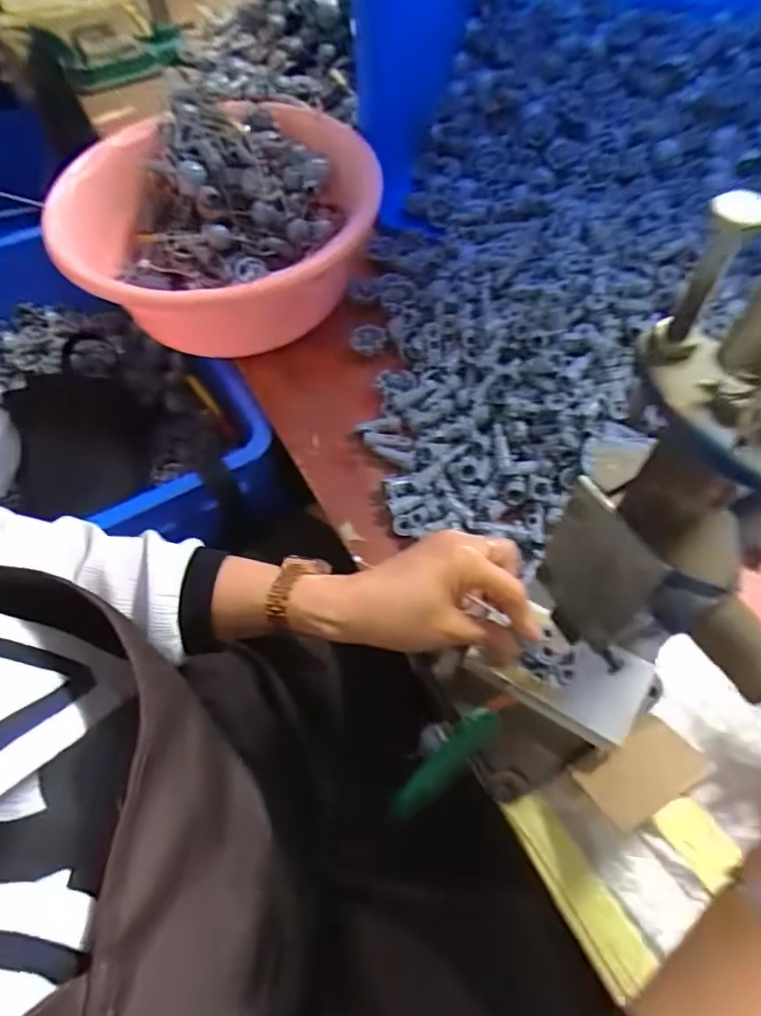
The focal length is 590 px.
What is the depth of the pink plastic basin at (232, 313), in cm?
62.5
